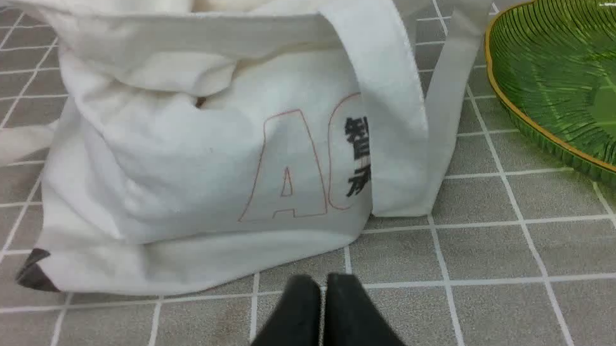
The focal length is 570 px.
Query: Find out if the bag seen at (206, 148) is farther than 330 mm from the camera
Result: No
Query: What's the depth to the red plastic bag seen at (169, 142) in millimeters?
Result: No red plastic bag in view
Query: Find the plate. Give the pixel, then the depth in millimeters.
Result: (599, 86), 385 mm
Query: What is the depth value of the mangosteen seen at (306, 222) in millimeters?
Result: No mangosteen in view
